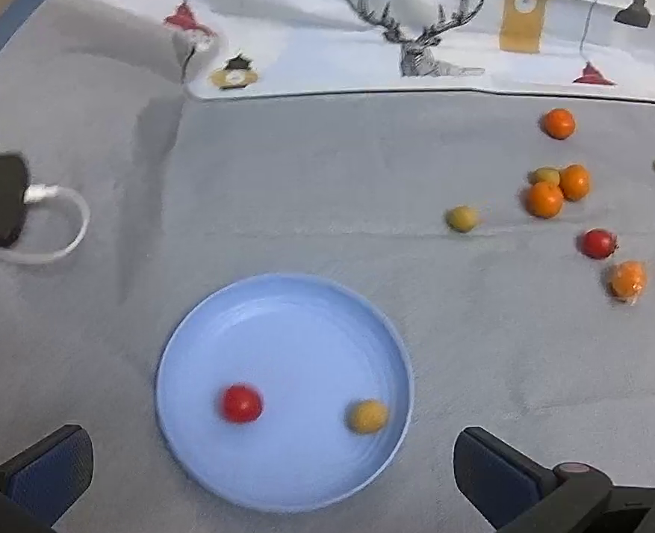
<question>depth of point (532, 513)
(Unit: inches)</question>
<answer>3.1in</answer>
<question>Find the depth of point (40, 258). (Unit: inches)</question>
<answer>12.8in</answer>
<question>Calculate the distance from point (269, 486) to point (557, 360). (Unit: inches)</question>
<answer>11.0in</answer>
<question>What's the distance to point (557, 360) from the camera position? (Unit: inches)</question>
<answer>18.7in</answer>
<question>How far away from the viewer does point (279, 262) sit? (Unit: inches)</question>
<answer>20.3in</answer>
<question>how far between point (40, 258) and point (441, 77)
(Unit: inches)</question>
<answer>20.8in</answer>
